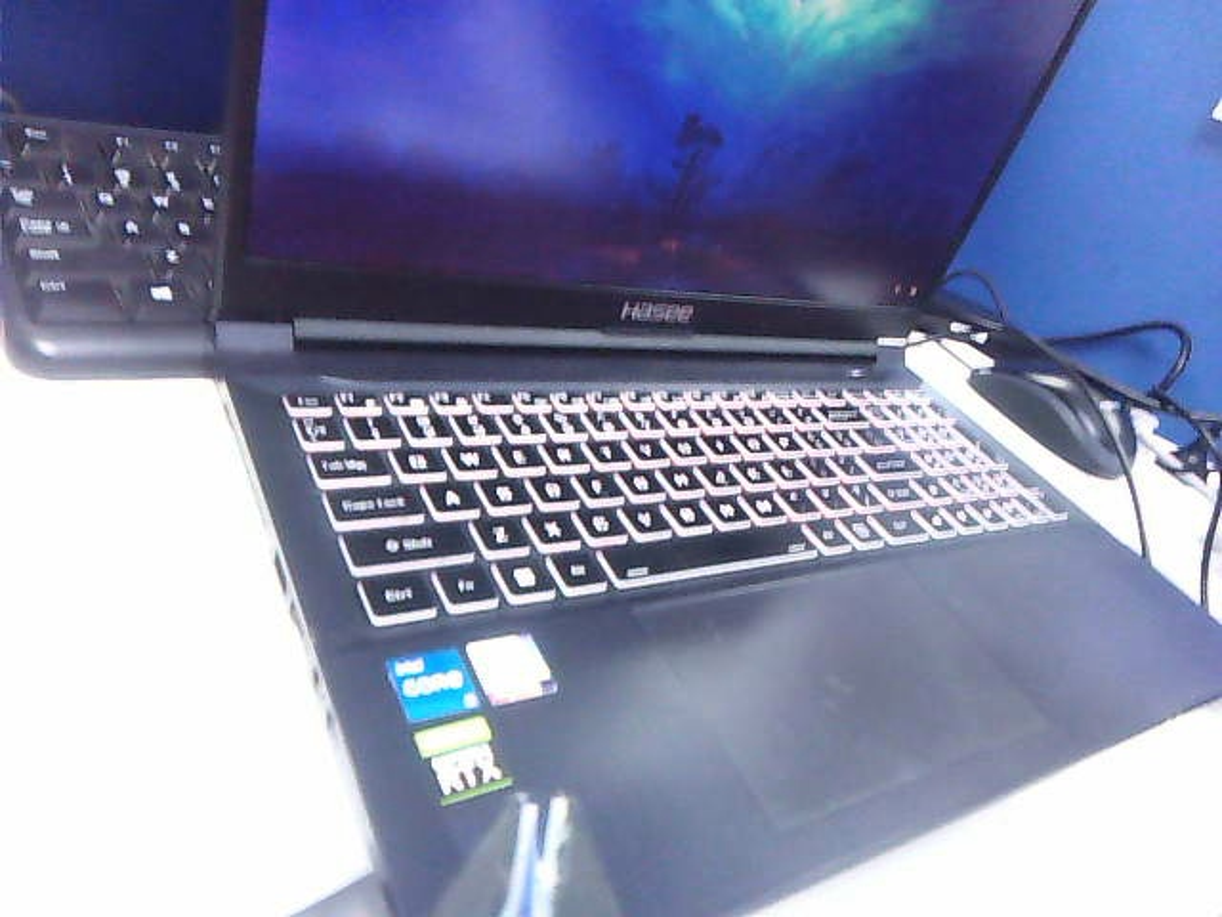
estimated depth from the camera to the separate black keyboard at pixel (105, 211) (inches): 13.1
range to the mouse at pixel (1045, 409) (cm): 50.5
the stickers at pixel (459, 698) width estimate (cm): 1.9
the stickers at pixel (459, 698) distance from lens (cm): 21.5
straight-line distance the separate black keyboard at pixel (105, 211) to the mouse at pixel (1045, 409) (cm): 47.9
